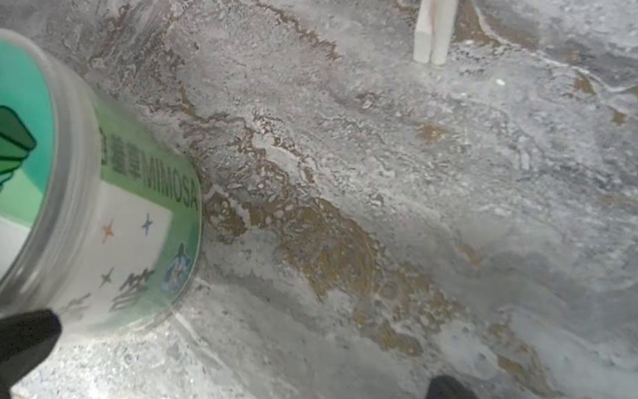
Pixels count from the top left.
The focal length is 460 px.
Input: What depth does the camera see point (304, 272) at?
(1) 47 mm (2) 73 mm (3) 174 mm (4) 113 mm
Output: (3) 174 mm
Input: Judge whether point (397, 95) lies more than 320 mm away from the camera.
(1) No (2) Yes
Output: (1) No
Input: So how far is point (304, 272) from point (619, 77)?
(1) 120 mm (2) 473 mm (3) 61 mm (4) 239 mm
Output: (1) 120 mm
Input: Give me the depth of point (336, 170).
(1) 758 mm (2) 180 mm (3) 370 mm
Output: (2) 180 mm
